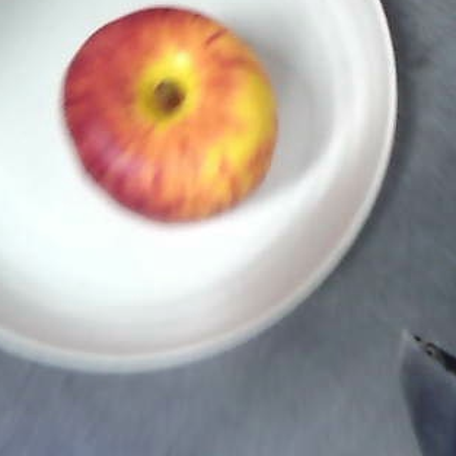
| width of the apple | 6.4 cm |
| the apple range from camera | 19.9 cm |
